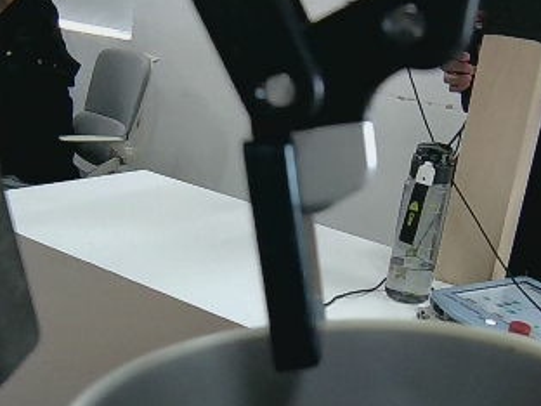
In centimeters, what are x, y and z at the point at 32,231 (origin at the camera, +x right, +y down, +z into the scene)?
(-38.6, 4.7, 130.3)

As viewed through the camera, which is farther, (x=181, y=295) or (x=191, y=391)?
(x=181, y=295)

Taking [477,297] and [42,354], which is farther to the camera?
[477,297]

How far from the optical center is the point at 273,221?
13.5cm

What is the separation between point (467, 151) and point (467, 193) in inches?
2.58

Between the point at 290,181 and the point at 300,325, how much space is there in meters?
0.026

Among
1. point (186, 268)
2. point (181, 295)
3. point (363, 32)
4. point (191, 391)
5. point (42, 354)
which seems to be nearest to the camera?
point (363, 32)

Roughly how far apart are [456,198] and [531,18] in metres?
0.290

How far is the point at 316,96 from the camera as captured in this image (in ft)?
0.414

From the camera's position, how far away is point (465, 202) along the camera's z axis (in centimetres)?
127.6

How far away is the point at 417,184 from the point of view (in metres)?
1.149

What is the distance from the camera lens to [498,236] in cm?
126.0

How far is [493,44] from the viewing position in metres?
1.224

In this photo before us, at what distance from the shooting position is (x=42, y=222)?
1.349 meters

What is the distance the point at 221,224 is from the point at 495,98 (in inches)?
20.92

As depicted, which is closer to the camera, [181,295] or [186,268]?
[181,295]

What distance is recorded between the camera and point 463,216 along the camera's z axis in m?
1.282

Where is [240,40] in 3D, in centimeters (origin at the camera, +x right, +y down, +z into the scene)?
(-0.5, -2.4, 12.4)

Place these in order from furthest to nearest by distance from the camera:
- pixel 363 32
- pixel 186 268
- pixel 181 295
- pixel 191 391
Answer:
pixel 186 268, pixel 181 295, pixel 191 391, pixel 363 32

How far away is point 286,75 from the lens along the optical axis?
0.125 meters

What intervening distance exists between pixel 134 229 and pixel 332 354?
4.071ft

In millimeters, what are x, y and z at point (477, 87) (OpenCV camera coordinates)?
(317, -176, 1245)
